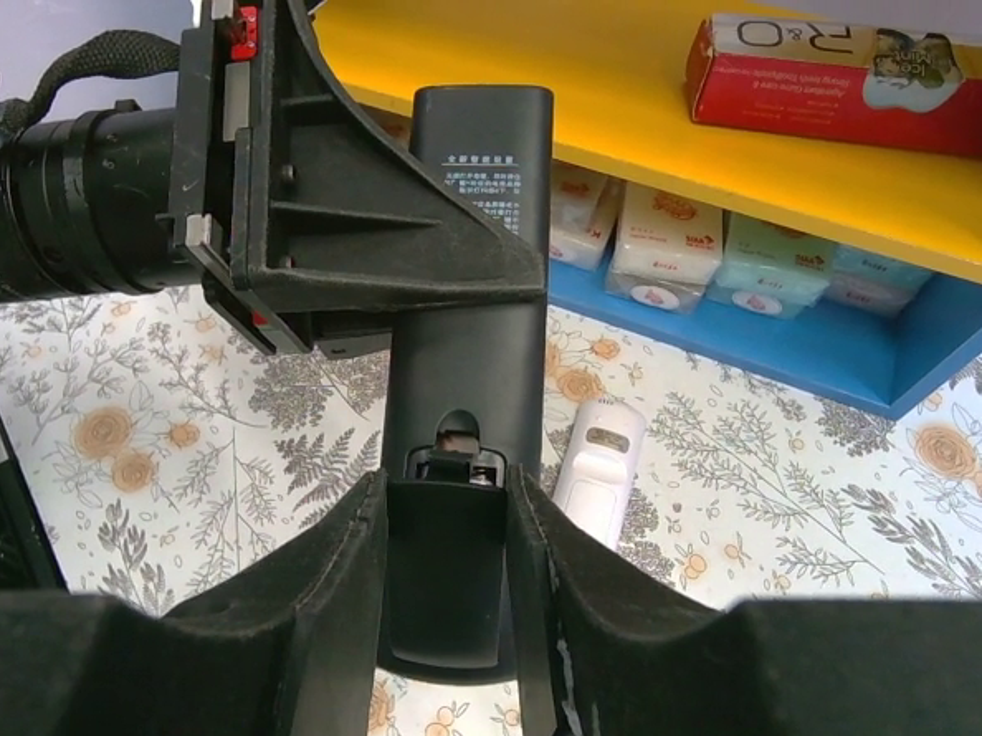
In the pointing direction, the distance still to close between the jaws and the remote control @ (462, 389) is 3.8 cm.
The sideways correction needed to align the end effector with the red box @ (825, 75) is 20.3 cm to the right.
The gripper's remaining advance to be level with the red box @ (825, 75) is 28.1 cm.
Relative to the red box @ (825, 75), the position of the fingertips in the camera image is lower.
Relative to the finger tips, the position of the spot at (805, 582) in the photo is lower.
